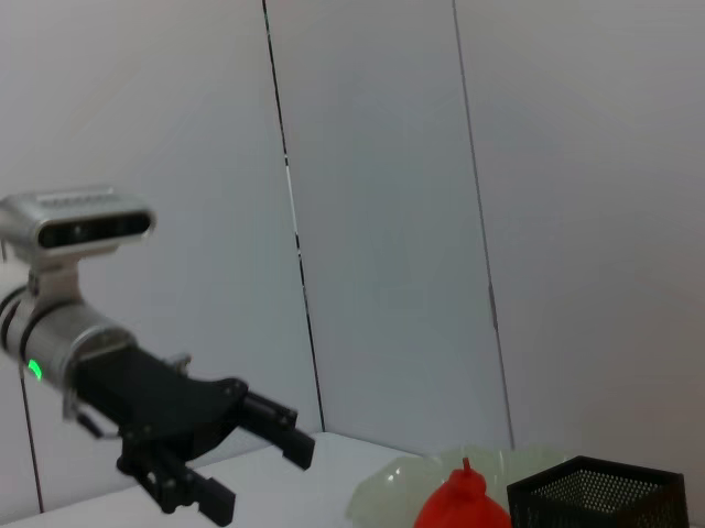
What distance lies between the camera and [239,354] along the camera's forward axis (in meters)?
0.99

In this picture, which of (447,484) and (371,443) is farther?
(371,443)

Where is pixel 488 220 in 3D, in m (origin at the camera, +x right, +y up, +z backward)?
(0.137, 0.048, -0.709)

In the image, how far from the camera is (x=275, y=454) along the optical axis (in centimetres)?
95.0

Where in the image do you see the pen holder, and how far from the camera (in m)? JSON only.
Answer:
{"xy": [596, 495], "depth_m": 0.420}

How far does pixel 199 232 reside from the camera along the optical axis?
96.3 centimetres

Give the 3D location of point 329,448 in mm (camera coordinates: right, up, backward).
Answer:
(-42, -259, -946)

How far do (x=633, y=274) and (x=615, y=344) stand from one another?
6.8 centimetres

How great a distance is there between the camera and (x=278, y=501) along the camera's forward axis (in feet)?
2.49

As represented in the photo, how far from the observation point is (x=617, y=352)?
600mm

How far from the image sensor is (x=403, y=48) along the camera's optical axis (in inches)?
31.02

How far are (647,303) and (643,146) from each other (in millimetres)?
131

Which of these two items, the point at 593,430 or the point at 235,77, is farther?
the point at 235,77

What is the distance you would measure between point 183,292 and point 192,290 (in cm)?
1.3

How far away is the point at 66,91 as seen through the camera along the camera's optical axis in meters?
0.88

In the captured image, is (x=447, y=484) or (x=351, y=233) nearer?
(x=447, y=484)

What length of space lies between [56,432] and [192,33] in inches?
22.85

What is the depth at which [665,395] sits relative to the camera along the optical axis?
567 millimetres
